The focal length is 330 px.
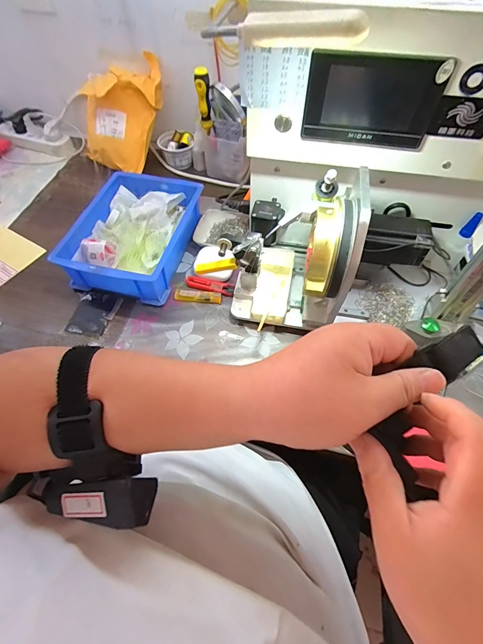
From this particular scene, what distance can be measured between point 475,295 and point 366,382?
36.3 cm

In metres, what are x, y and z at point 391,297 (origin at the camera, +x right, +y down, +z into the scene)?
(0.238, -0.039, 0.515)

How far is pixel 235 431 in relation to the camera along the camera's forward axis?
19.4 centimetres

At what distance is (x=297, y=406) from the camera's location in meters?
0.180

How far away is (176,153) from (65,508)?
712 mm

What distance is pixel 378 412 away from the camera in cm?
18.3

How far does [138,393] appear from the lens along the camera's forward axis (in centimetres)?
20.3

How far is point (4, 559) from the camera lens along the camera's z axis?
18.9 cm

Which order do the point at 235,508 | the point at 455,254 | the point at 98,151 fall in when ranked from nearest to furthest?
the point at 235,508
the point at 455,254
the point at 98,151

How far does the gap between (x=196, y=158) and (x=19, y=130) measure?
0.447 metres

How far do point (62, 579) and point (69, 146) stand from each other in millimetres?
892

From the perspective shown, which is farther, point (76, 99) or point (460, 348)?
point (76, 99)

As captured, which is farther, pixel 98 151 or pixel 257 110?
pixel 98 151

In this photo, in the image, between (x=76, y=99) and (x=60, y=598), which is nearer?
(x=60, y=598)

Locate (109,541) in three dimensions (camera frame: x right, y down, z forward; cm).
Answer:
(-9.2, 15.4, 22.8)

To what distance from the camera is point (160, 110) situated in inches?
27.09

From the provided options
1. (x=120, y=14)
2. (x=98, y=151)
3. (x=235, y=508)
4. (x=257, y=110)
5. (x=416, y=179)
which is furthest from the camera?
(x=98, y=151)

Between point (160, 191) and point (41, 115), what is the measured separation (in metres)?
0.449

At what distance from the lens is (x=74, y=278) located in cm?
55.0

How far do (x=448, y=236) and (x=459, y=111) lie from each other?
0.686 ft

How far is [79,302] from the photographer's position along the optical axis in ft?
1.821

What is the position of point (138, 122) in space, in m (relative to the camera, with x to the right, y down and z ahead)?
(-0.219, -0.426, 0.694)

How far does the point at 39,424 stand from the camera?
0.205 m
